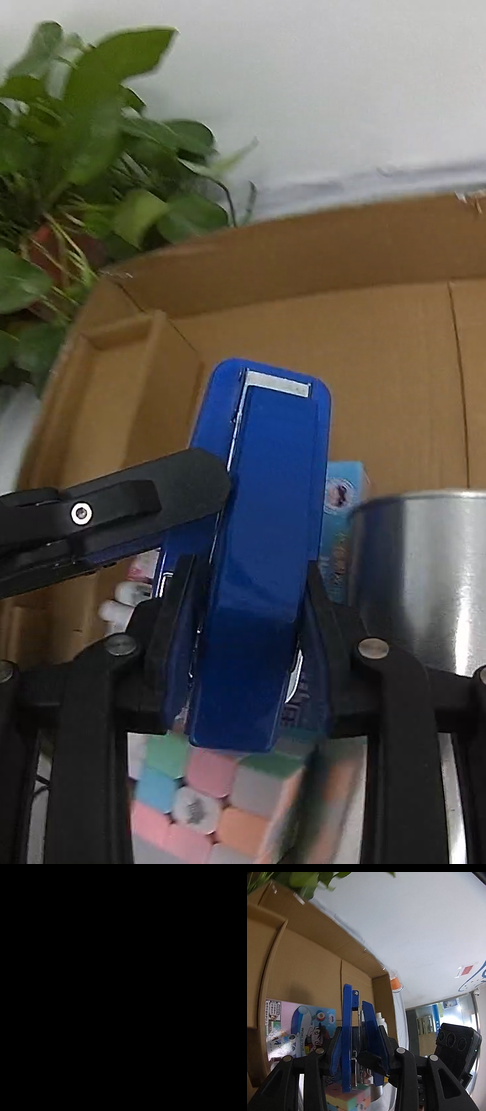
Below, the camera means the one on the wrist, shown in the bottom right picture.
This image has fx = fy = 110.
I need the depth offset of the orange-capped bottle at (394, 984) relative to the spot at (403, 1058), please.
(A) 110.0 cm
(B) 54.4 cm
B
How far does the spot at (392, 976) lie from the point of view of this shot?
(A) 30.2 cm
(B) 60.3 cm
B
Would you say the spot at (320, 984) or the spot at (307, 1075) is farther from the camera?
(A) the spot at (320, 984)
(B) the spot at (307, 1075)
A
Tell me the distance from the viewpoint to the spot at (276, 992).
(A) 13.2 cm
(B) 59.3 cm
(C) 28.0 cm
A
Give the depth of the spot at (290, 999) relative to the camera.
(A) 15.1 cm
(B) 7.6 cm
A
